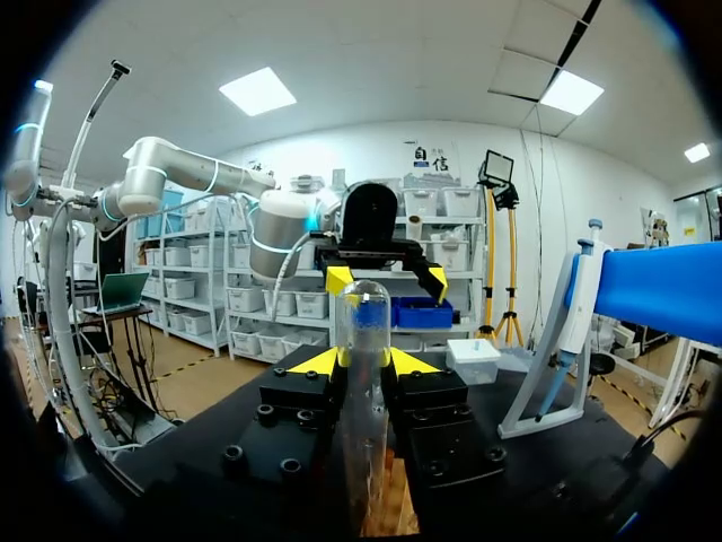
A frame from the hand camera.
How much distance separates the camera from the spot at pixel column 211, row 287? around 2.097 m
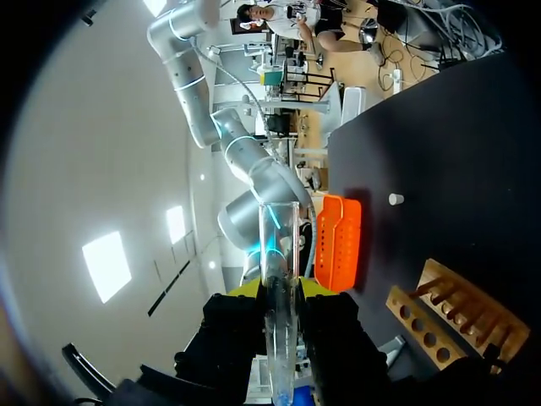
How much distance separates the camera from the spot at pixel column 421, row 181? around 0.230 m
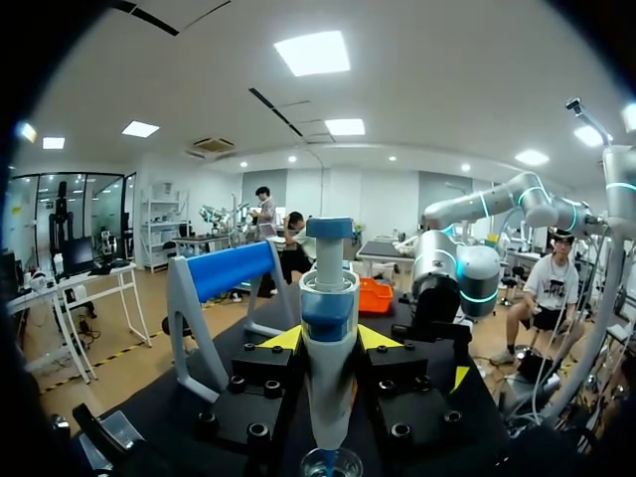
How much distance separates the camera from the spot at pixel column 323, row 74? around 1.636 m
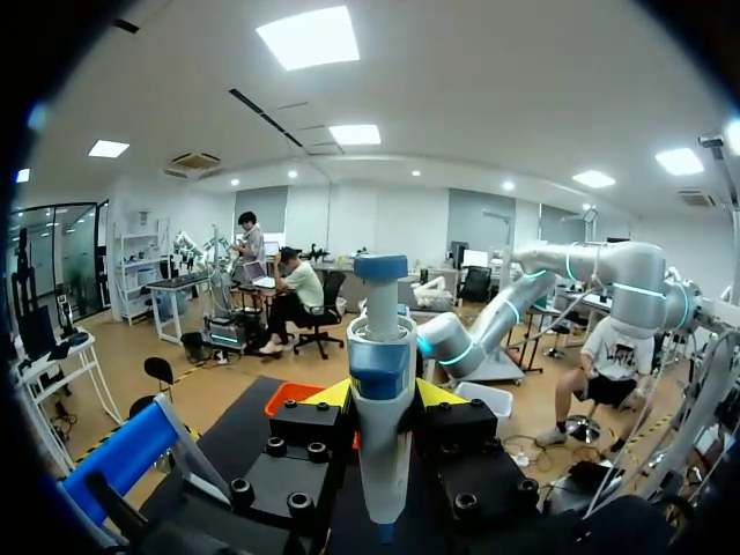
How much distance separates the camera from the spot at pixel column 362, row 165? around 3.856 m
